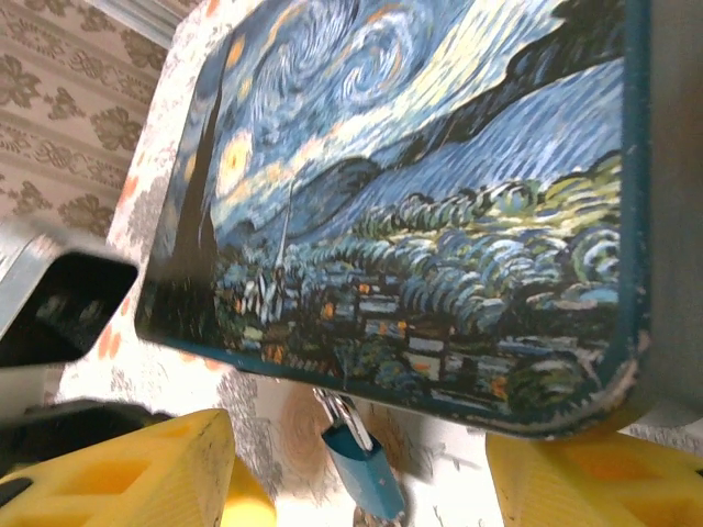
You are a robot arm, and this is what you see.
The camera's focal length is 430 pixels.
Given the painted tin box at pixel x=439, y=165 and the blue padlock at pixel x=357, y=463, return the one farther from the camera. the blue padlock
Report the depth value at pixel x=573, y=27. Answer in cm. 6.2 cm
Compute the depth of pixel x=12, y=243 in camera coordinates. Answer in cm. 12.7 cm
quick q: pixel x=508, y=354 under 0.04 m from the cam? no
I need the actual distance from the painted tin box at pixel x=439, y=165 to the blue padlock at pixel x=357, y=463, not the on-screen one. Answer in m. 0.090 m
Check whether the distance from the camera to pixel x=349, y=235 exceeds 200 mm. no
